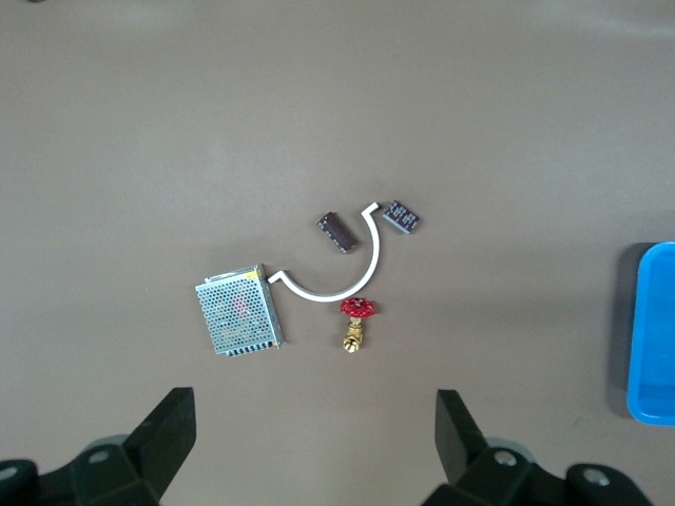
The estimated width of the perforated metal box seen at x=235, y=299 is 10.3 cm.
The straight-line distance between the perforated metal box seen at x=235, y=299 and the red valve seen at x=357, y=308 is 18.0 cm.
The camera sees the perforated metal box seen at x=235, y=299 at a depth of 60.7 cm.
